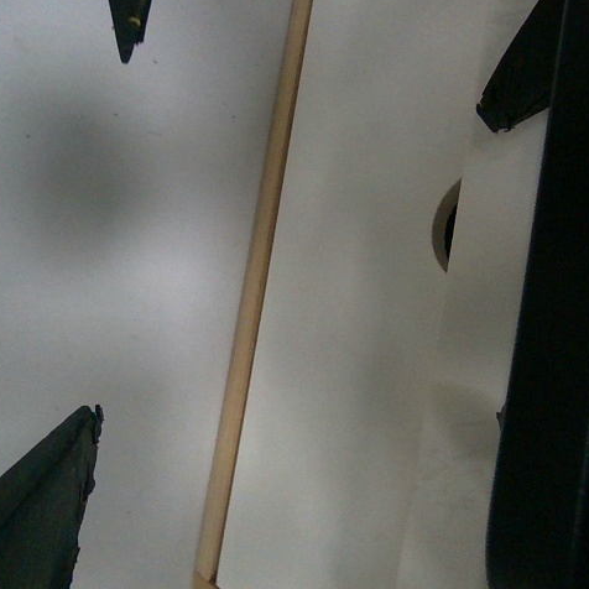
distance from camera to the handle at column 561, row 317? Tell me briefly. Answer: 6.4 cm.
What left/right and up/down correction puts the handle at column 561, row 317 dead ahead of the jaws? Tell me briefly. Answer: About 3.5 cm right and 3.5 cm up.
